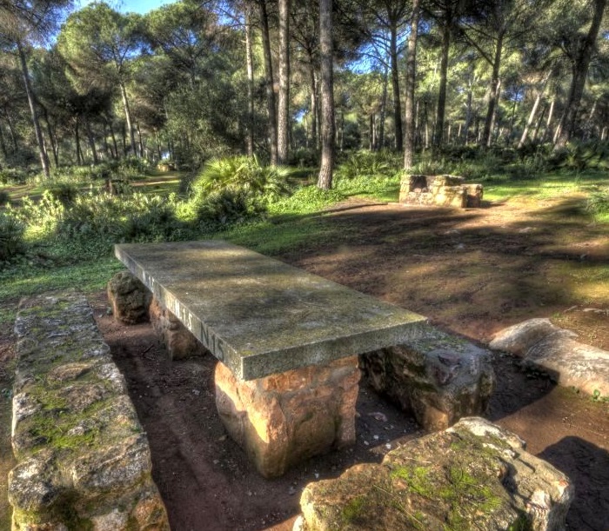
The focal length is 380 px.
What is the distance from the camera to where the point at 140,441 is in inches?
73.9

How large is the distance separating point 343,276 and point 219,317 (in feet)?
13.0

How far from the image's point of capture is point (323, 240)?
8227 millimetres

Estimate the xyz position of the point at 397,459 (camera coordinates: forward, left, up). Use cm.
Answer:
(176, -43, -89)

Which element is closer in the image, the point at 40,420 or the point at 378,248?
the point at 40,420

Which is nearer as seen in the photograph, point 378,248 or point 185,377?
point 185,377

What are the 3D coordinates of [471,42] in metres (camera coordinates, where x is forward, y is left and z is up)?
(20.31, -8.87, 11.85)

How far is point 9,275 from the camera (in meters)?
7.12

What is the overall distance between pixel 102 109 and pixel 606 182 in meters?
30.7

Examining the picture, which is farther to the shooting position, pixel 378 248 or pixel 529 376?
pixel 378 248

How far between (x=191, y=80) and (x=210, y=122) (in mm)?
9730

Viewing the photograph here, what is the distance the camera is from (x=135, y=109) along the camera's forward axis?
32.2m

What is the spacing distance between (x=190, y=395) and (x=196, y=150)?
55.0ft

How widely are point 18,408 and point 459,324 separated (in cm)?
400

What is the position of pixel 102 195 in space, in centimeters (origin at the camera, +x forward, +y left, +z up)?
(1186, 626, 218)

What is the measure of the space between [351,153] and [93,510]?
21723mm

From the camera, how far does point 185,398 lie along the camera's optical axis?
3.26 meters

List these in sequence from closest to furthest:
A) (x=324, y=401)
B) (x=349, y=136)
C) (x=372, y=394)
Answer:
(x=324, y=401), (x=372, y=394), (x=349, y=136)

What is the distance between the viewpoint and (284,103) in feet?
45.8

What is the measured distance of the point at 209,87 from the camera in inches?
711

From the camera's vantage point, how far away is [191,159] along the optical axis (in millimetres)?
19000

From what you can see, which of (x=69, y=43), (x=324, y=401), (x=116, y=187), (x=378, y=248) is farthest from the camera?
(x=69, y=43)

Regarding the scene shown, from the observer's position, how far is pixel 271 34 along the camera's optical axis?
19.5 metres
